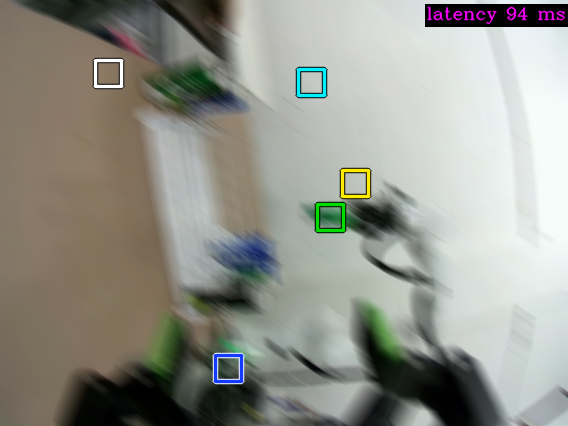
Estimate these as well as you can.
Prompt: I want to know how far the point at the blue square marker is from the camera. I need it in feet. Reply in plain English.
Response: The point at the blue square marker sits 3.3 ft from the camera.

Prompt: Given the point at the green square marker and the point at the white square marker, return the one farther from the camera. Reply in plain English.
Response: Between the point at the green square marker and the point at the white square marker, the object deeper in the scene is the point at the green square marker.

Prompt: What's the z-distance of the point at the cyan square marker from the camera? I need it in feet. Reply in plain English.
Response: The depth of the point at the cyan square marker is 6.5 ft.

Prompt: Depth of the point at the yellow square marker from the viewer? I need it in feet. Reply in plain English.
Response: The estimated depth of the point at the yellow square marker from the camera is 6.6 ft.

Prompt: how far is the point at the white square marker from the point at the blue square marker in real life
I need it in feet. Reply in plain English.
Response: The vector from the point at the blue square marker to the point at the white square marker has a length of 3.2 ft.

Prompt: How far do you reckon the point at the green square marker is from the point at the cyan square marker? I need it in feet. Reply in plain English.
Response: The distance of the point at the green square marker from the point at the cyan square marker is about 4.6 ft.

